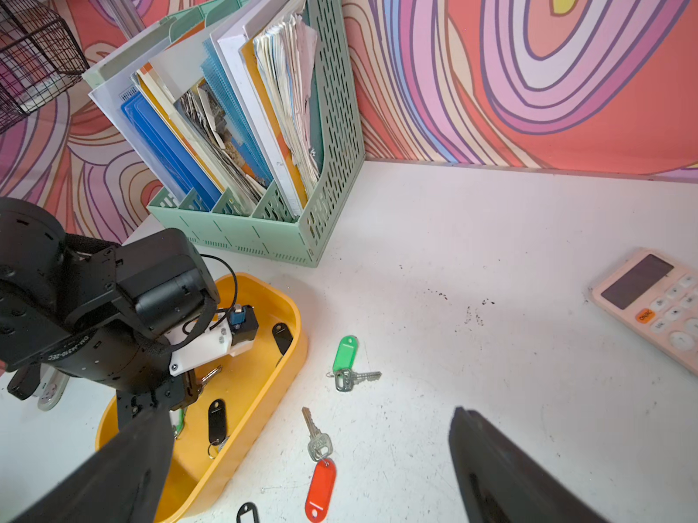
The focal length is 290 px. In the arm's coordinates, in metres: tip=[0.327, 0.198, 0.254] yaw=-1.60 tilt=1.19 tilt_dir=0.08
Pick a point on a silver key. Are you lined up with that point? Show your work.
Silver key: pixel (348, 378)
Going straight down, the gripper lands at: (383, 496)
Gap right in the image ≈ -0.027 m
Gap up in the image ≈ 0.104 m
Image right, in the arm's axes = (cos(yaw), sin(yaw)) = (cos(-1.60), sin(-1.60)) = (-0.029, -1.000)
Image up, in the arm's axes = (-sin(yaw), cos(yaw)) = (1.000, -0.029)
Move = gap right * image right + gap up * image up = -0.027 * (-0.029, -1.000) + 0.104 * (1.000, -0.029) = (0.105, 0.024) m
Goal = tip + move = (0.327, 0.198) + (0.105, 0.024) = (0.432, 0.222) m
Length of the move = sqrt(0.105^2 + 0.024^2) = 0.108 m
Lined up (within 0.02 m)? 0.108 >= 0.02, so no
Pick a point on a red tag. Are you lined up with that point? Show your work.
Red tag: pixel (322, 485)
Going straight down, the gripper lands at: (383, 496)
Gap right in the image ≈ -0.059 m
Gap up in the image ≈ 0.009 m
Image right, in the arm's axes = (cos(yaw), sin(yaw)) = (cos(-1.60), sin(-1.60)) = (-0.029, -1.000)
Image up, in the arm's axes = (-sin(yaw), cos(yaw)) = (1.000, -0.029)
Move = gap right * image right + gap up * image up = -0.059 * (-0.029, -1.000) + 0.009 * (1.000, -0.029) = (0.011, 0.059) m
Goal = tip + move = (0.327, 0.198) + (0.011, 0.059) = (0.338, 0.257) m
Length of the move = sqrt(0.011^2 + 0.059^2) = 0.060 m
Lined up (within 0.02 m)? 0.060 >= 0.02, so no
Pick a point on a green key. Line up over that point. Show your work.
Green key: pixel (348, 347)
Going straight down, the gripper lands at: (383, 496)
Gap right in the image ≈ -0.024 m
Gap up in the image ≈ 0.138 m
Image right, in the arm's axes = (cos(yaw), sin(yaw)) = (cos(-1.60), sin(-1.60)) = (-0.029, -1.000)
Image up, in the arm's axes = (-sin(yaw), cos(yaw)) = (1.000, -0.029)
Move = gap right * image right + gap up * image up = -0.024 * (-0.029, -1.000) + 0.138 * (1.000, -0.029) = (0.139, 0.020) m
Goal = tip + move = (0.327, 0.198) + (0.139, 0.020) = (0.466, 0.218) m
Length of the move = sqrt(0.139^2 + 0.020^2) = 0.140 m
Lined up to begin with (within 0.02 m)? 0.140 >= 0.02, so no
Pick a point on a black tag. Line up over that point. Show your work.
Black tag: pixel (217, 420)
Going straight down, the gripper lands at: (383, 496)
Gap right in the image ≈ -0.190 m
Gap up in the image ≈ 0.071 m
Image right, in the arm's axes = (cos(yaw), sin(yaw)) = (cos(-1.60), sin(-1.60)) = (-0.029, -1.000)
Image up, in the arm's axes = (-sin(yaw), cos(yaw)) = (1.000, -0.029)
Move = gap right * image right + gap up * image up = -0.190 * (-0.029, -1.000) + 0.071 * (1.000, -0.029) = (0.077, 0.188) m
Goal = tip + move = (0.327, 0.198) + (0.077, 0.188) = (0.404, 0.386) m
Length of the move = sqrt(0.077^2 + 0.188^2) = 0.203 m
Lined up to begin with (within 0.02 m)? 0.203 >= 0.02, so no
